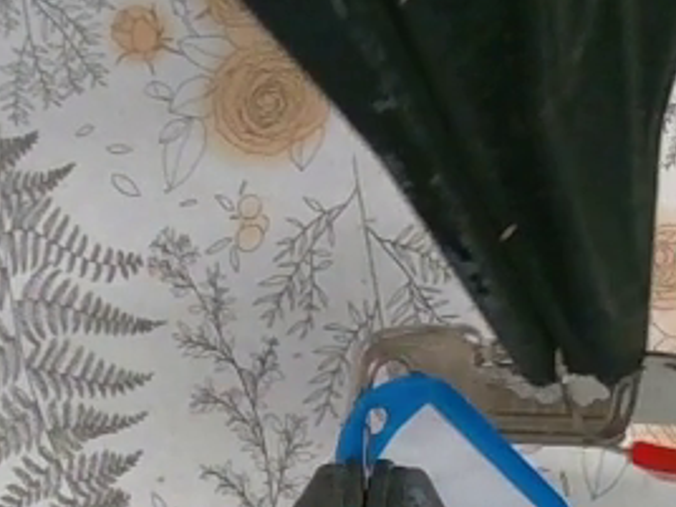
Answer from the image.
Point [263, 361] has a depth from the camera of 35.1 centimeters.
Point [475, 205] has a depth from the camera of 11.0 centimeters.
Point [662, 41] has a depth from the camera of 12.5 centimeters.
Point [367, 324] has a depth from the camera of 34.4 centimeters.
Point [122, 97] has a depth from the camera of 38.7 centimeters.
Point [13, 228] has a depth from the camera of 38.6 centimeters.
